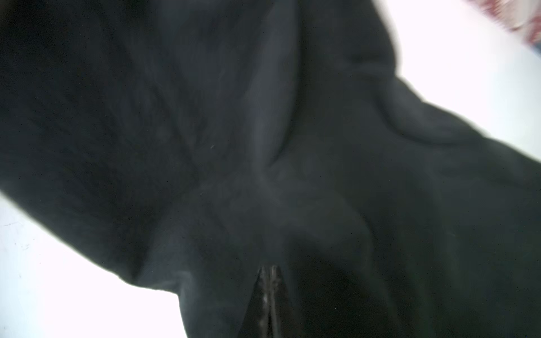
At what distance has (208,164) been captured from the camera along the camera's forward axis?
13.7 centimetres

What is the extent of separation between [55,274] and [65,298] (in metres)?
0.018

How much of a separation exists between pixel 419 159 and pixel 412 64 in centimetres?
13.0

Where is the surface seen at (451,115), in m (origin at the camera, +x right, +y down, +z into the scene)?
(0.205, -0.053, 0.213)

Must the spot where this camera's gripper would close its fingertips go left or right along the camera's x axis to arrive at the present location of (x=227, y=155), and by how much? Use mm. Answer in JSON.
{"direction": "left", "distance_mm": 30}

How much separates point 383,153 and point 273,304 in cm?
17.3

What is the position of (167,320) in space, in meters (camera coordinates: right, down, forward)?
(-0.072, 0.102, 0.133)

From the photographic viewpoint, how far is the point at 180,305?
5.32 inches

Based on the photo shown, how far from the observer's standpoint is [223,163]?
0.140 m

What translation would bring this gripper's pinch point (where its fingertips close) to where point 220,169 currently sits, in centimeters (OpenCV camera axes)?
(-3.5, -4.8, 4.5)

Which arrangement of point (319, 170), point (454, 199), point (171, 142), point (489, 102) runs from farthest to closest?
1. point (489, 102)
2. point (454, 199)
3. point (319, 170)
4. point (171, 142)

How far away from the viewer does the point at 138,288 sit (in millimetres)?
137

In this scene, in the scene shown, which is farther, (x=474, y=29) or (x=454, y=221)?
(x=474, y=29)

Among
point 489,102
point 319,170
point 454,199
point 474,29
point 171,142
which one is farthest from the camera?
point 474,29

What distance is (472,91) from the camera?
23.6cm

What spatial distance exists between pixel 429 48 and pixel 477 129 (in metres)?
0.123

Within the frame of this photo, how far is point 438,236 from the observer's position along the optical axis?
170 mm

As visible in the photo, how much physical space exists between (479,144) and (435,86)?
0.265 ft

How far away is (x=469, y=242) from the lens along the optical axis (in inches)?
6.68

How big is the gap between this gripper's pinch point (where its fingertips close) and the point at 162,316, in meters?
0.098

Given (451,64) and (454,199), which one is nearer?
(454,199)

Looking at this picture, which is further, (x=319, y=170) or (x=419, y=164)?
(x=419, y=164)

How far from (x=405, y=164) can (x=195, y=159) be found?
19.5 cm

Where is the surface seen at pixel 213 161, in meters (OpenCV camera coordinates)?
(-0.041, -0.003, 0.138)

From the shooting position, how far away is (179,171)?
0.433ft

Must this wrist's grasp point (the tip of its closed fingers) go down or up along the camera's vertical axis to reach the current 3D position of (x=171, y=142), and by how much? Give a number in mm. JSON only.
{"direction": "up", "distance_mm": 65}

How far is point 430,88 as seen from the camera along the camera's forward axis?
231 millimetres
